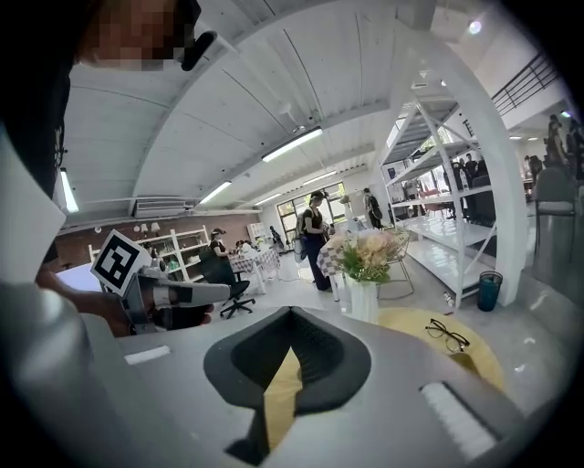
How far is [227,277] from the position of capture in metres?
2.274

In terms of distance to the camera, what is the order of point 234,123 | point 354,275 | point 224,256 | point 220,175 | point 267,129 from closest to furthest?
point 354,275 < point 234,123 < point 267,129 < point 224,256 < point 220,175

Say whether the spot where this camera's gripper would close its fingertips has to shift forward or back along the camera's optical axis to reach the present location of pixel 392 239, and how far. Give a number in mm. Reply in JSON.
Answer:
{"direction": "forward", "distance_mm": 154}

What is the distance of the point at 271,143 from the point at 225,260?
247.4 centimetres

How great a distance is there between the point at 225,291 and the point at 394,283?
2.101m

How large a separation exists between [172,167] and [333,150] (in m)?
3.823

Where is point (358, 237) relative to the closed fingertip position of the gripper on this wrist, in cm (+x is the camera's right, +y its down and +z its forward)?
(15.4, -5.5, 18.2)

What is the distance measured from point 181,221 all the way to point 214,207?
4.221ft

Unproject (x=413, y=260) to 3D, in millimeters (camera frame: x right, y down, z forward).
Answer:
(2071, 374, 1880)

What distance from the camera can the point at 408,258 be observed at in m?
2.020

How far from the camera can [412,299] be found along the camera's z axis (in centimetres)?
114.7

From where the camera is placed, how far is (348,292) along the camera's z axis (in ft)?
6.082

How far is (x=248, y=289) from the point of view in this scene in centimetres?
320.0

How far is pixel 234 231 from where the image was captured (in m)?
4.841

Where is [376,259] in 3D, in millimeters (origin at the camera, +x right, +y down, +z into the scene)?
(177, 44, 261)

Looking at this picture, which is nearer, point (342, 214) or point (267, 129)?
point (267, 129)

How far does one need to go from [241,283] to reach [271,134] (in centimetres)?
271.3

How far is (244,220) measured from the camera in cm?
520.1

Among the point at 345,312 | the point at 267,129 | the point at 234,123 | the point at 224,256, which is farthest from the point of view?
the point at 224,256

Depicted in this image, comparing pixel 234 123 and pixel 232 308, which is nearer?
pixel 234 123

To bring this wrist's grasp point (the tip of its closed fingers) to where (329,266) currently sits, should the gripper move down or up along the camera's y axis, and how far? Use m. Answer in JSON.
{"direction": "down", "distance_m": 0.302}

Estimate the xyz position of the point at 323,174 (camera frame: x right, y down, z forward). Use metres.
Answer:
(1.041, -2.127, 4.278)

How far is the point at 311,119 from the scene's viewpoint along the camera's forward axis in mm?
1981

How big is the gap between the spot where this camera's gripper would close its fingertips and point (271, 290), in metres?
2.907

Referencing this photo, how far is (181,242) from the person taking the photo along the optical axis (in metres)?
3.149

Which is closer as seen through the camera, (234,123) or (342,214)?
(234,123)

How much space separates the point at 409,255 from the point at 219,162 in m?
4.142
